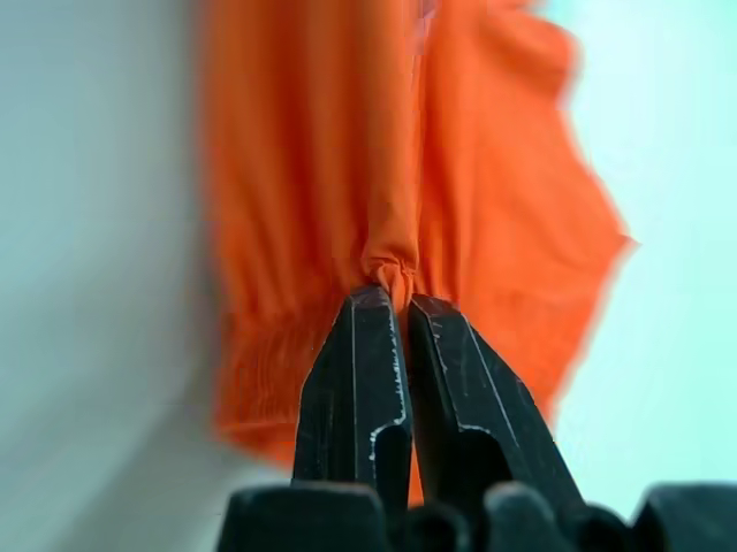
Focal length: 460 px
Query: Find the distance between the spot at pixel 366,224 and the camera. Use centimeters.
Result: Approximately 10.1 centimeters.
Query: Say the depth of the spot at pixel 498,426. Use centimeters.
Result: The camera is 6.0 centimeters from the spot at pixel 498,426.
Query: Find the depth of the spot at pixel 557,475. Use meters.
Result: About 0.057 meters.
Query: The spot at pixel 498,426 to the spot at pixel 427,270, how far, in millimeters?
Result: Approximately 62 millimeters.
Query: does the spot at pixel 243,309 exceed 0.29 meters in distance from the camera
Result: no
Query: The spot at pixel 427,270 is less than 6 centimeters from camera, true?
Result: no
